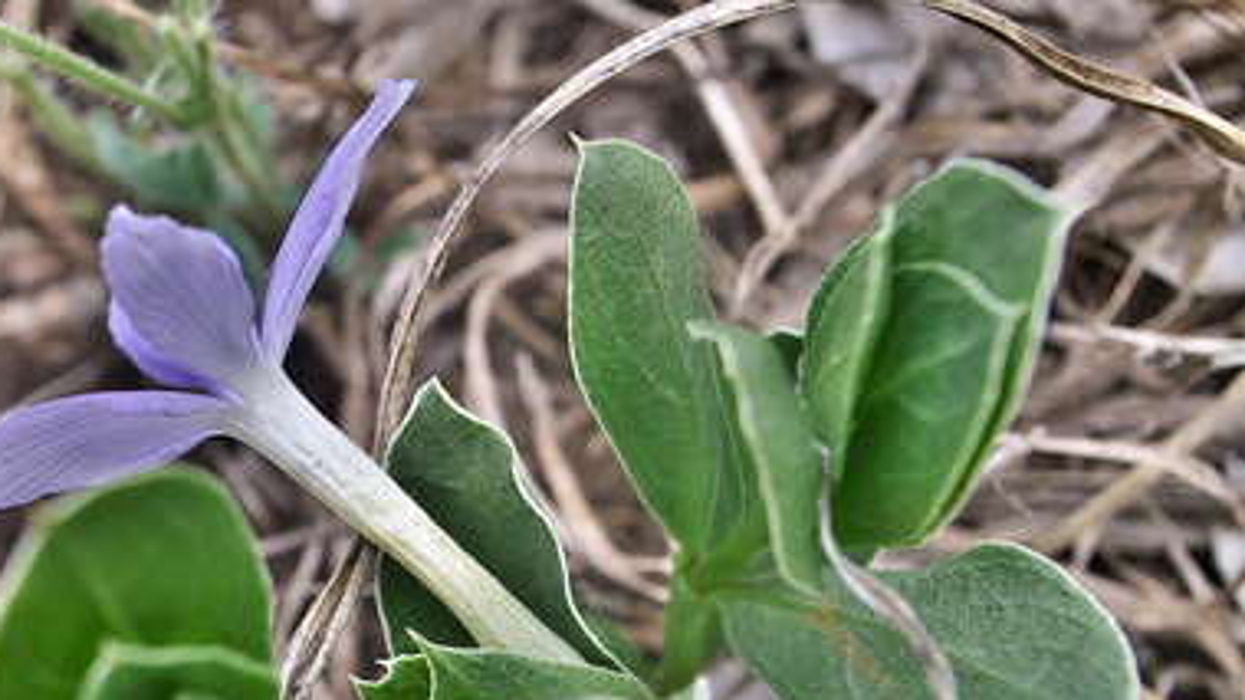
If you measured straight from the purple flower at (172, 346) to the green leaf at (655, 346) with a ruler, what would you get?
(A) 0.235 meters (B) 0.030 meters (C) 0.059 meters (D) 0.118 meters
B
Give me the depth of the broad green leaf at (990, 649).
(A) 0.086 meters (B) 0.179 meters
B
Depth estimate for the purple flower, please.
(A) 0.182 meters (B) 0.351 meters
A
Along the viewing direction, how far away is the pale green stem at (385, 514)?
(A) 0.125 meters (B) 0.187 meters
B
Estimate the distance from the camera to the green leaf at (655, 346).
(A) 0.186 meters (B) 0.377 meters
A
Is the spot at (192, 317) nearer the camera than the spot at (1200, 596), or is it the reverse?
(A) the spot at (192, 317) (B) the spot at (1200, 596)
A
